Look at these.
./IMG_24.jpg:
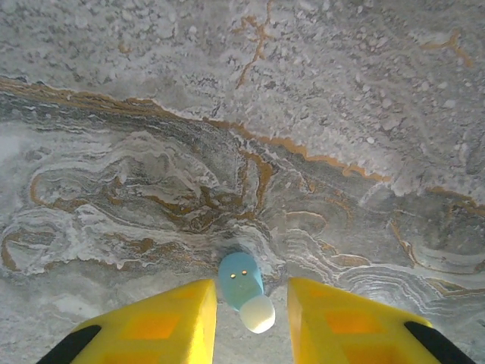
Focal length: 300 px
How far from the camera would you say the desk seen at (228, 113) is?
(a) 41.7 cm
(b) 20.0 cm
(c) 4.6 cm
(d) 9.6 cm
d

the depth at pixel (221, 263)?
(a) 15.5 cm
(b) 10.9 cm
b

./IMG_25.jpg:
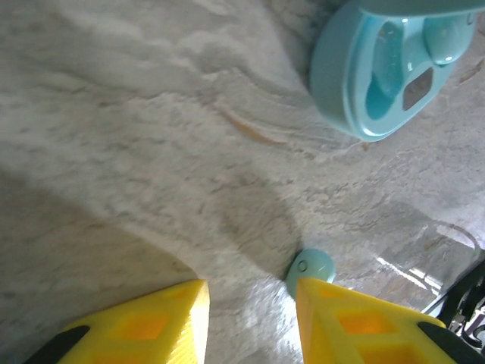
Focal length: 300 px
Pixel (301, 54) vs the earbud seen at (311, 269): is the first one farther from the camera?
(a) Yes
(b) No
b

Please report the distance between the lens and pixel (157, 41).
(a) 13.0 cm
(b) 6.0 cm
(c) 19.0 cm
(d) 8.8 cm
b

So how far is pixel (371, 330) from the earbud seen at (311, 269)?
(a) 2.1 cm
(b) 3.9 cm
b

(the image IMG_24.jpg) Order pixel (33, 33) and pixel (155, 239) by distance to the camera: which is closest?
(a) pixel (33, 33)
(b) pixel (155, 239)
a

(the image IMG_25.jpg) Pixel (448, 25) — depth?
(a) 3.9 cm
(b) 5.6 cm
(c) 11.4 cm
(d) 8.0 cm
d

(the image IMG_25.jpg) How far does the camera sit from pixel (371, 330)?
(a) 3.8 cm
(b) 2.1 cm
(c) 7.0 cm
c

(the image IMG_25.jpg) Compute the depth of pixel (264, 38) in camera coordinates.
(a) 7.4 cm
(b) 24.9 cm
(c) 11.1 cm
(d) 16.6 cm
a

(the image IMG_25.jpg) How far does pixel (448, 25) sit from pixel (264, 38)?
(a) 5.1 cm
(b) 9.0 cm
a

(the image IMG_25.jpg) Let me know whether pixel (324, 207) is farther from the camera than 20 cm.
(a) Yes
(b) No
b

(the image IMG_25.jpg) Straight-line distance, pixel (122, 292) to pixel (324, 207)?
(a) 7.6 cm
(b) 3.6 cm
a

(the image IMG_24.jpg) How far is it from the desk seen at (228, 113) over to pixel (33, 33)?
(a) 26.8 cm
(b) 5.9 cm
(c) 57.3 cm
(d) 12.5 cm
b

